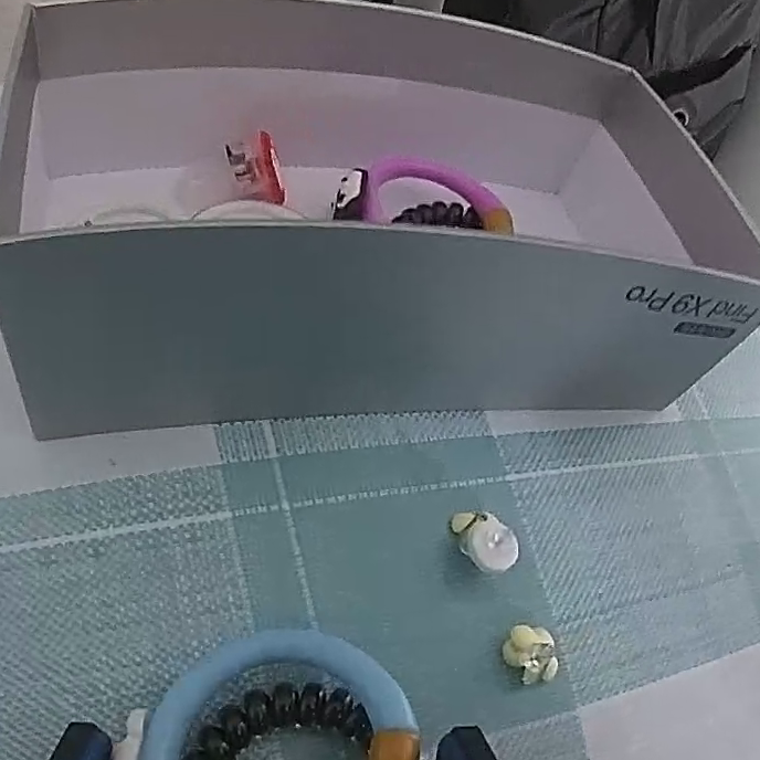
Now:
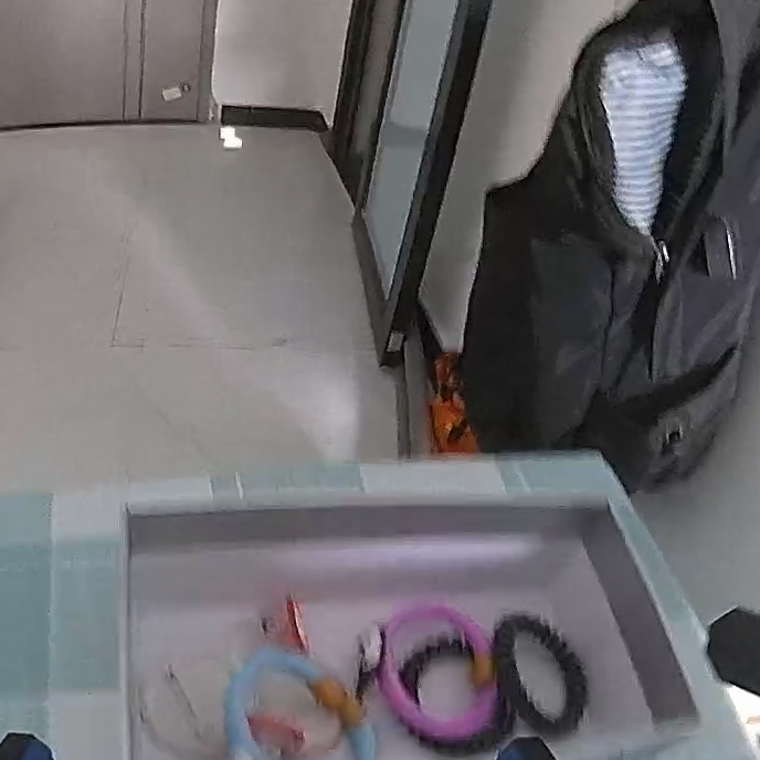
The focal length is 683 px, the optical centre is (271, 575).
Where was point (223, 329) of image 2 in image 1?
hidden
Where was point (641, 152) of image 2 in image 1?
out of view
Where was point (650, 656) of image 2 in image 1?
[706, 228]
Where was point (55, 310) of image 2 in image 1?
out of view
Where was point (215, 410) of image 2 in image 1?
hidden
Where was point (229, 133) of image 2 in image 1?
out of view
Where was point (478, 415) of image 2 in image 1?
hidden
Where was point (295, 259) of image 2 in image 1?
hidden
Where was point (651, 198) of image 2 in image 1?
out of view
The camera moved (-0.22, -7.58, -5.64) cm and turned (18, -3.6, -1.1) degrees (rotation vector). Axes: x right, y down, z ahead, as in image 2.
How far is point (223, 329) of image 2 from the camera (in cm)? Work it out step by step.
In image 1: hidden, so can't triangulate
Estimated depth ~ 113.2 cm
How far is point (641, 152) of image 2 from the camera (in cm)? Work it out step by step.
In image 1: out of view, so can't triangulate
Estimated depth ~ 30.5 cm
